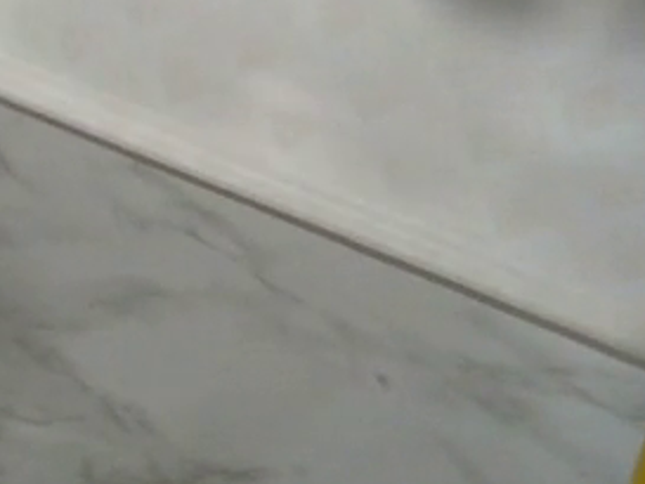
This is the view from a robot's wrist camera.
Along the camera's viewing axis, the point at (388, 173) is 50.6 centimeters out.
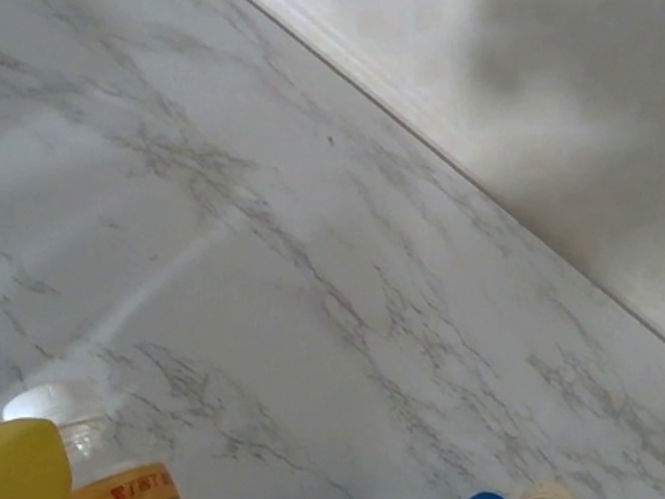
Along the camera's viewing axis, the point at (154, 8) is 44.0 centimeters out.
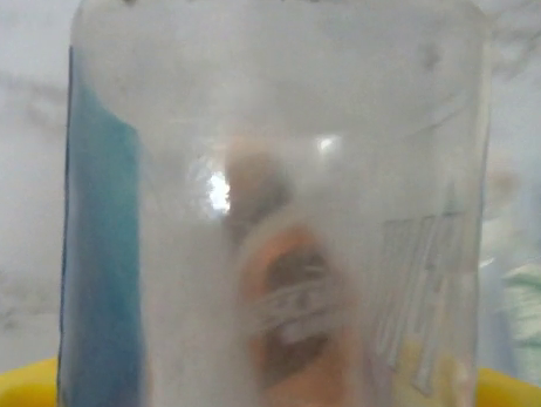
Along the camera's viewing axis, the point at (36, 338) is 19.3 centimeters out.
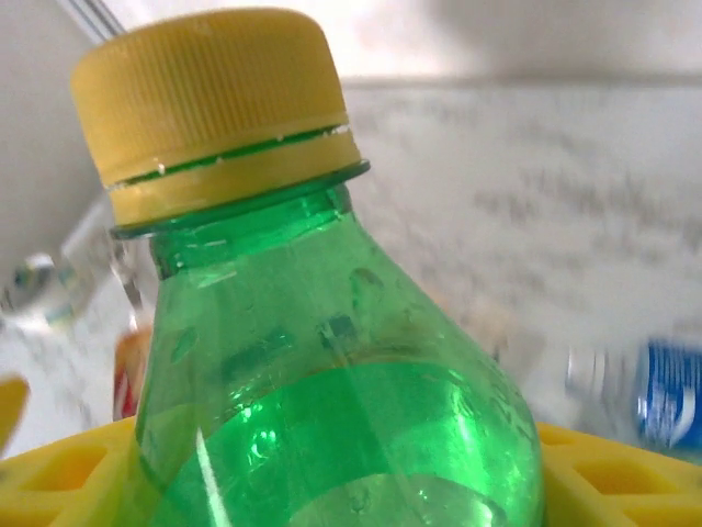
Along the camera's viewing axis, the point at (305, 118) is 7.1 centimeters out.
